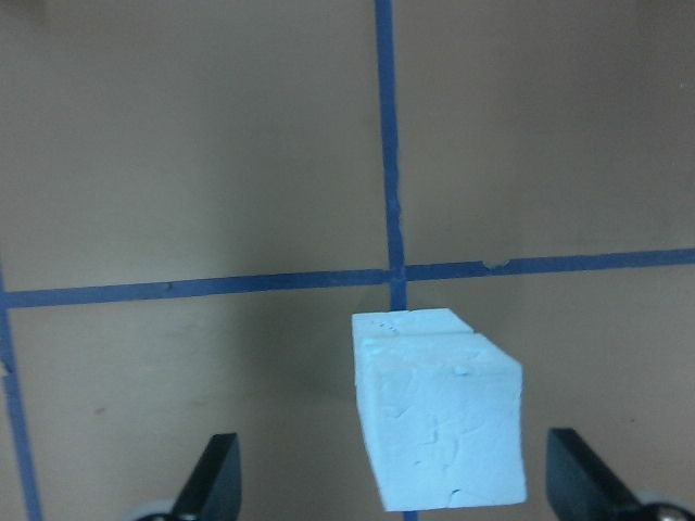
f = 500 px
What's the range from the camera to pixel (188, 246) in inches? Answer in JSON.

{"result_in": 11.9}

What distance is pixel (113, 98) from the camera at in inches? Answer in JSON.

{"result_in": 11.4}

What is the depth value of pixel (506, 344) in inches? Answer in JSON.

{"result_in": 12.6}

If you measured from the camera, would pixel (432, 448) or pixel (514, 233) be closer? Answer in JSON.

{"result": "pixel (432, 448)"}

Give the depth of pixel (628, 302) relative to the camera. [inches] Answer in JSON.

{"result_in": 12.7}

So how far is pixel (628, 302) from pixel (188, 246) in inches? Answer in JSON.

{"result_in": 10.9}

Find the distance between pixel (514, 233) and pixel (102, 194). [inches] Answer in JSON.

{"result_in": 9.8}

